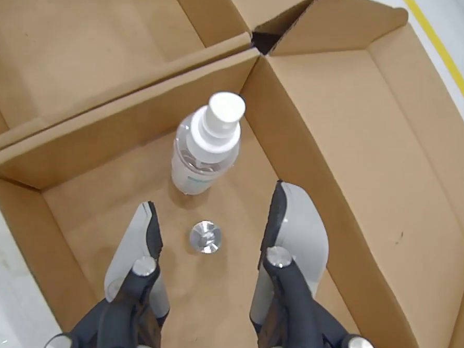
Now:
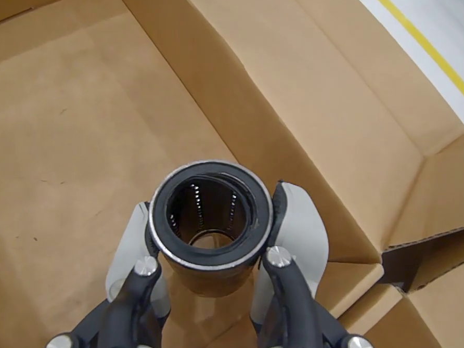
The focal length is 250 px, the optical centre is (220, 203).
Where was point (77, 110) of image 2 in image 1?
out of view
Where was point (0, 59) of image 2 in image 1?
out of view
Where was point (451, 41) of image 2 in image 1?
[443, 13]
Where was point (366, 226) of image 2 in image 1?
[244, 14]
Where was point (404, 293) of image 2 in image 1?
[264, 56]
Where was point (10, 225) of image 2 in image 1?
[7, 23]
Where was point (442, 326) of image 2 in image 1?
[292, 87]
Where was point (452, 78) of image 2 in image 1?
[437, 47]
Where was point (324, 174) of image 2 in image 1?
out of view
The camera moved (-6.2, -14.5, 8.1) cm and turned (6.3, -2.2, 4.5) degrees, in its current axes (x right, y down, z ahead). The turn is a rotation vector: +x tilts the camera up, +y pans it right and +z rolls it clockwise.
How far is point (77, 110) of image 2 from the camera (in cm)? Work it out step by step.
In image 1: out of view, so can't triangulate
Depth by eye ≈ 19.0 cm
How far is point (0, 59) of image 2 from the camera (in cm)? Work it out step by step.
In image 1: out of view, so can't triangulate
Depth by eye ≈ 19.1 cm
